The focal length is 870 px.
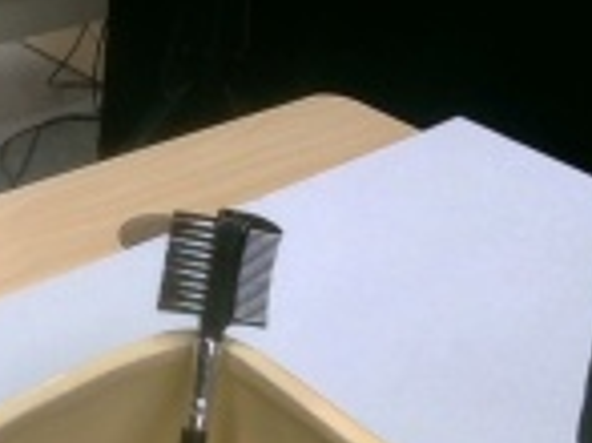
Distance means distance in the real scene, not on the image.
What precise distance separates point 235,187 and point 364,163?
0.08 meters

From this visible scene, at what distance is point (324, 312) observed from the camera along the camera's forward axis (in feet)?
1.33

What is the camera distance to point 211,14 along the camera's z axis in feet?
4.80

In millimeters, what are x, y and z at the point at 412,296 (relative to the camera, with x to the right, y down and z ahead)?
(52, 35, 432)

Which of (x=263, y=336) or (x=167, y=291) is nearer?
(x=167, y=291)

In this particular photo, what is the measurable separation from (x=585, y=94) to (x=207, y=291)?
1025mm

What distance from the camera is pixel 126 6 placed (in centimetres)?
136.3

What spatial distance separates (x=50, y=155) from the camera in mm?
1842

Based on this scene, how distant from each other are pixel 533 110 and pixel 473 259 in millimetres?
765

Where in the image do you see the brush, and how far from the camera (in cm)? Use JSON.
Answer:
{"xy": [219, 271], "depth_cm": 18.9}

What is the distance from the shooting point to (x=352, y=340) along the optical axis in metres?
0.39

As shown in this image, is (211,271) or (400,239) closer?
(211,271)

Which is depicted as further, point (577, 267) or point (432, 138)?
point (432, 138)

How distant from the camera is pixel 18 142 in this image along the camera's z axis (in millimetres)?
1858

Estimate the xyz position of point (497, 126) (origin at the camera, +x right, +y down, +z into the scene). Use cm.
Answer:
(25.2, -12.3, 123.6)

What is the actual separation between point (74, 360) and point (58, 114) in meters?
1.73

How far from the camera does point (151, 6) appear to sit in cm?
139.0

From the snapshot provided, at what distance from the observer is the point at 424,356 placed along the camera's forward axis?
394 mm
